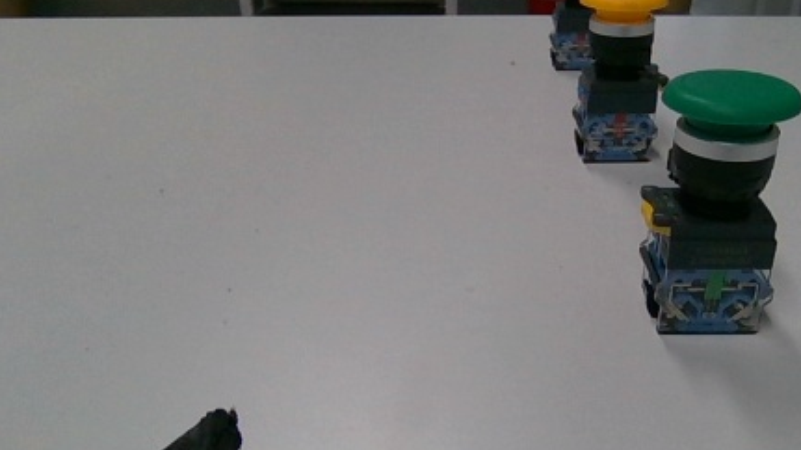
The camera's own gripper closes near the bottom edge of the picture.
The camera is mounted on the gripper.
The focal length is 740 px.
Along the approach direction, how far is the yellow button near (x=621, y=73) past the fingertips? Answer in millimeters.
About 259mm along the axis.

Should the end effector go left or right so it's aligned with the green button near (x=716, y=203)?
Looks like right.

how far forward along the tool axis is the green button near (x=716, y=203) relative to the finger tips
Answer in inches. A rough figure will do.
The green button near (x=716, y=203): 5in.

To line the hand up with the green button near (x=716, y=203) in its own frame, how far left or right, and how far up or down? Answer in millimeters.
It's 63mm to the right and 23mm down.

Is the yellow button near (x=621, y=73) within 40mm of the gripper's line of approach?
No.

